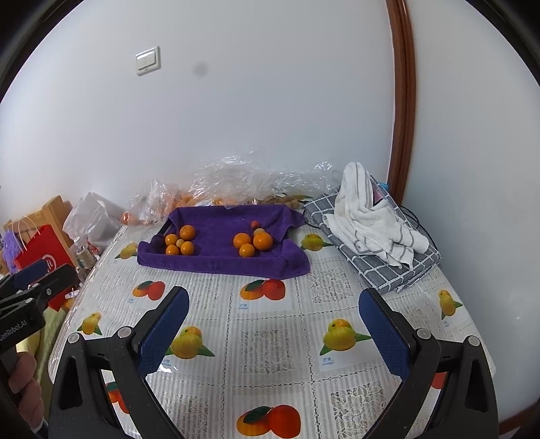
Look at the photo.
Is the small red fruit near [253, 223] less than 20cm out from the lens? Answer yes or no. No.
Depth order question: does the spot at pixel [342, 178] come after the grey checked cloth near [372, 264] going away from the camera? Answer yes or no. Yes.
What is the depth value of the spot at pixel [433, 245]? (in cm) 47.1cm.
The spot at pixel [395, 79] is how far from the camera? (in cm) 45.4cm.
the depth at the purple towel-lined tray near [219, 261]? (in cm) 39.6cm.
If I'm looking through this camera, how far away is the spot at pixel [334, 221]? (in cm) 45.6cm.
